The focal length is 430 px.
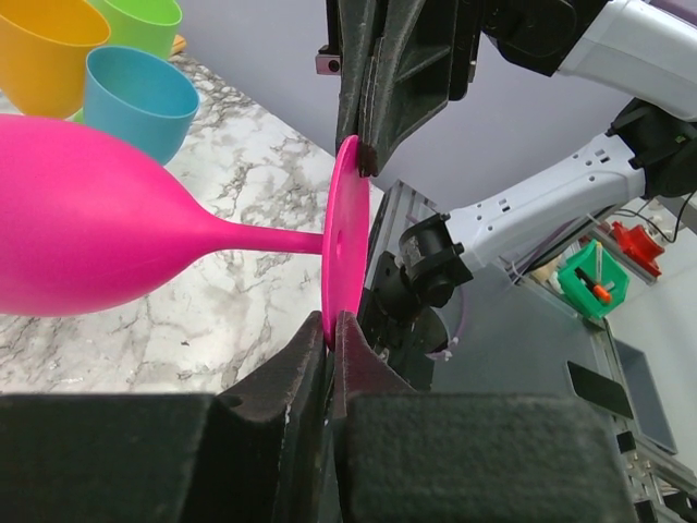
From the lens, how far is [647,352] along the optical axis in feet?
6.401

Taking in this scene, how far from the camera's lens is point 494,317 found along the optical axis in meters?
0.725

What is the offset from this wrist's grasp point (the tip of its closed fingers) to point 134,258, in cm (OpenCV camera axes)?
(-7.4, -2.2, 0.9)

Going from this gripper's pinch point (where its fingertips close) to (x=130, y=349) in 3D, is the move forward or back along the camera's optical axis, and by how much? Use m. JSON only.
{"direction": "forward", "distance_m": 0.227}

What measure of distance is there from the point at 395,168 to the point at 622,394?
1.941 ft

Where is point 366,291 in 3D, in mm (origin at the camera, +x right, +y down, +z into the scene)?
(20, 34, 591)

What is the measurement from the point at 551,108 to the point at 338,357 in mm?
697

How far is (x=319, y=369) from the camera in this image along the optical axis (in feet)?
0.372

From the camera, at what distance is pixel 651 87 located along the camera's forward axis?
334 mm

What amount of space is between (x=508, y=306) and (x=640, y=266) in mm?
817

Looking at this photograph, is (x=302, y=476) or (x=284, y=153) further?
(x=284, y=153)

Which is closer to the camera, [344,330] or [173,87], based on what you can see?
[344,330]

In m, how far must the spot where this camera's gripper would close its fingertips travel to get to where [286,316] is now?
0.352

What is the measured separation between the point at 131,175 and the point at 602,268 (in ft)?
3.517

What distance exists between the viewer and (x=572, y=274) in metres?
0.909

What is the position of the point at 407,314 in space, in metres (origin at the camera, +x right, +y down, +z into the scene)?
(0.071, 0.061, 0.548)

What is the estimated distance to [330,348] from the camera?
132mm

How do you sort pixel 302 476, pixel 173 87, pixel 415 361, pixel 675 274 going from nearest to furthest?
pixel 302 476
pixel 173 87
pixel 415 361
pixel 675 274

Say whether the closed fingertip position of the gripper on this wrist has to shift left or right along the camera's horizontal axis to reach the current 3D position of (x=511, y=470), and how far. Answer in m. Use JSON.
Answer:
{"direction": "right", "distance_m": 0.018}

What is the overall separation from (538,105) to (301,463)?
0.719 metres

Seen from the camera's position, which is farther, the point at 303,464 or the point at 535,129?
the point at 535,129

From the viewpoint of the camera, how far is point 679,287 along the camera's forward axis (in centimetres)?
196.1

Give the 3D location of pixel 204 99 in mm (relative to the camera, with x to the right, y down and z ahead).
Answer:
(-226, -256, 649)

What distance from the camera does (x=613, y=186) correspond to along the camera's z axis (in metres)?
0.416

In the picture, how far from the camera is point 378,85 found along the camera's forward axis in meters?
0.148

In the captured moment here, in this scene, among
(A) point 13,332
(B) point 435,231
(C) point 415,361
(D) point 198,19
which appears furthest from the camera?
(D) point 198,19

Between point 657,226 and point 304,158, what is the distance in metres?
1.209
